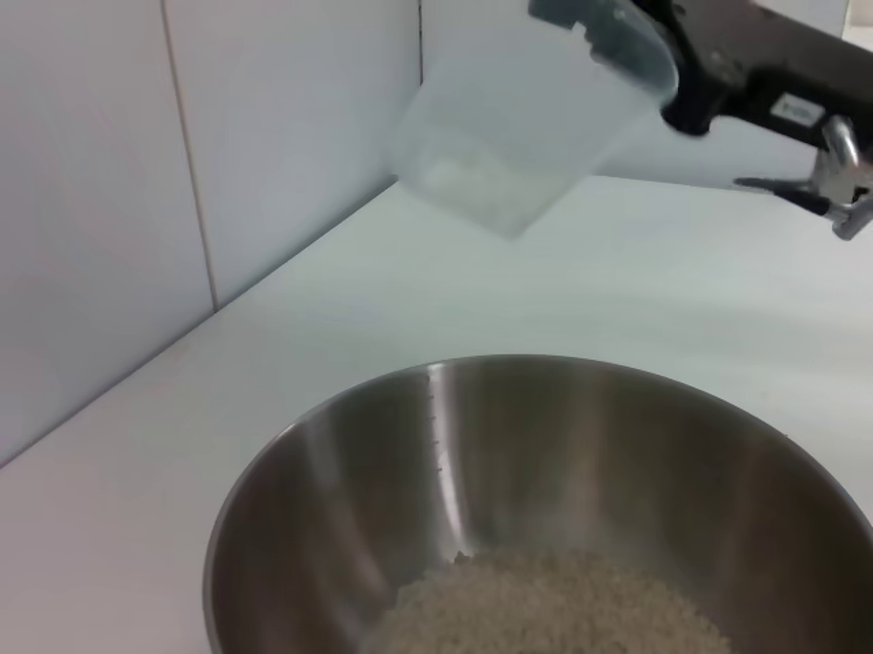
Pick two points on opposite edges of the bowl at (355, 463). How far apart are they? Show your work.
Physical size ≈ 22.1 cm
Edge pixels: (224, 504), (855, 504)
Size in pixels = 855 − 224 = 631 px
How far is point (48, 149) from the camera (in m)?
0.447
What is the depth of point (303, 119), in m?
0.677
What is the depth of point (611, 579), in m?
0.368
